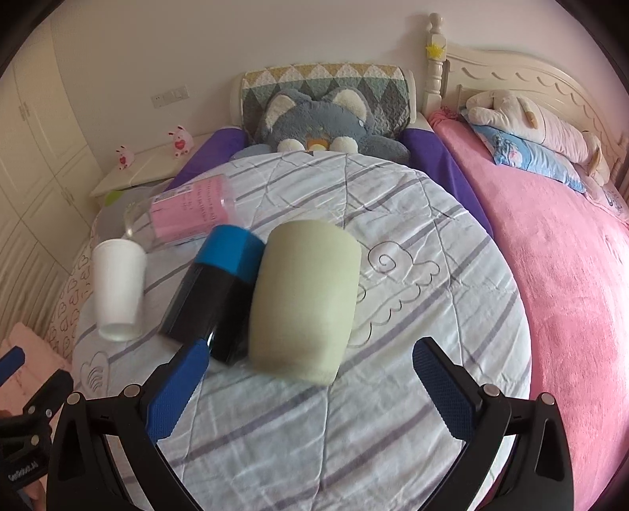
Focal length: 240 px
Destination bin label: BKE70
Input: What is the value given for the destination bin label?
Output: The destination bin label is BKE70.
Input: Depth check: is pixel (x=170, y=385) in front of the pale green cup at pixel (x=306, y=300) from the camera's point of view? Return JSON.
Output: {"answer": true}
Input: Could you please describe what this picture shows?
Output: A gripper is positioned over a white quilted surface holding several cup-like and cylindrical items, with plush toys, a pink-covered bed and pale cabinets in a bedroom around it.
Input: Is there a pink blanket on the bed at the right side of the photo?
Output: Yes, there is.
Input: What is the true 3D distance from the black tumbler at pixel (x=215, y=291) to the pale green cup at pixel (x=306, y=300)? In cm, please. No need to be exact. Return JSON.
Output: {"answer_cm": 7}
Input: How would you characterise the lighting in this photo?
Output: Bright and fairly even.
